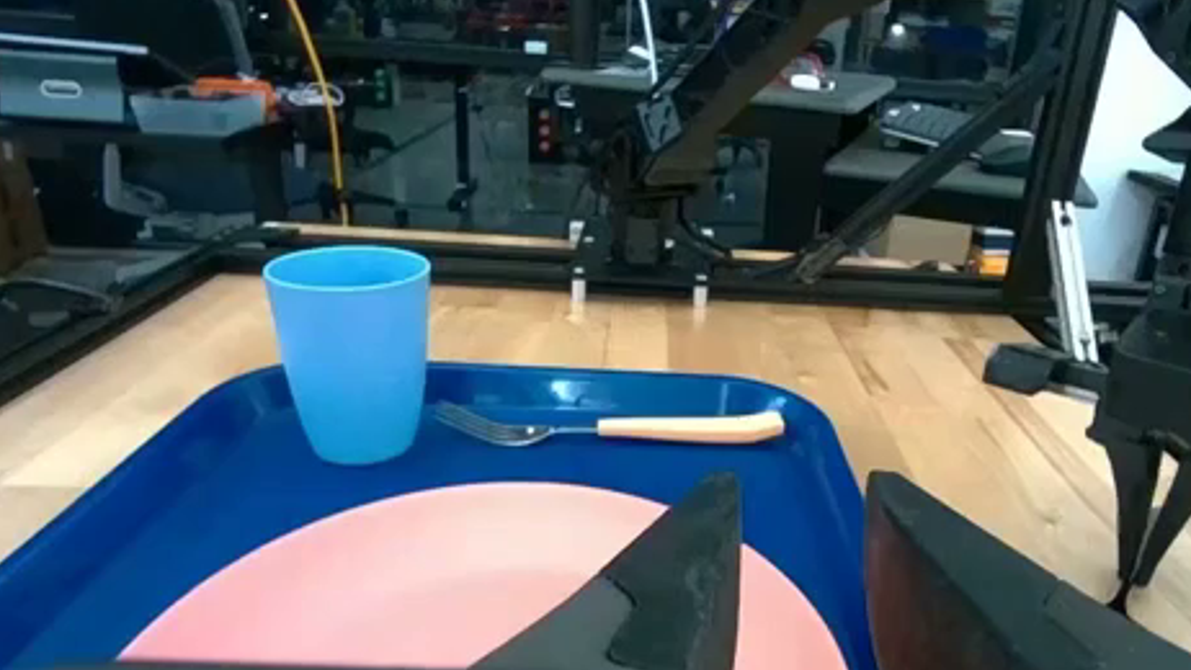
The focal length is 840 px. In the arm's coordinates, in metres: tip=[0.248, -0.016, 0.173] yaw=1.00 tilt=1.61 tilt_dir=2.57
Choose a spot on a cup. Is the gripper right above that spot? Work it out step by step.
Cup: pixel (380, 300)
Where the gripper would land: below the picture
Offset right in the picture ≈ -0.174 m
Offset up in the picture ≈ 0.302 m
Picture right, in the arm's axes = (cos(yaw), sin(yaw)) = (cos(1.00), sin(1.00)) = (0.540, 0.841)
Picture up, in the arm's axes = (-sin(yaw), cos(yaw)) = (-0.841, 0.540)
Move = offset right × picture right + offset up × picture up = -0.174 × (0.540, 0.841) + 0.302 × (-0.841, 0.540) = (-0.348, 0.017) m
Target = tip + move = (0.248, -0.016) + (-0.348, 0.017) = (-0.100, 0.001) m
Distance to move = √((-0.348)² + 0.017²) = 0.348 m
Lined up (within 0.02 m)? 0.348 ≥ 0.02, so no
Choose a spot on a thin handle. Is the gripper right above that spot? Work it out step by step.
Thin handle: pixel (746, 429)
Where the gripper would land: below the picture
Offset right in the picture ≈ 0.019 m
Offset up in the picture ≈ 0.369 m
Picture right, in the arm's axes = (cos(yaw), sin(yaw)) = (cos(1.00), sin(1.00)) = (0.540, 0.841)
Picture up, in the arm's axes = (-sin(yaw), cos(yaw)) = (-0.841, 0.540)
Move = offset right × picture right + offset up × picture up = 0.019 × (0.540, 0.841) + 0.369 × (-0.841, 0.540) = (-0.300, 0.215) m
Target = tip + move = (0.248, -0.016) + (-0.300, 0.215) = (-0.052, 0.199) m
Distance to move = √((-0.300)² + 0.215²) = 0.369 m
Lined up (within 0.02 m)? 0.369 ≥ 0.02, so no
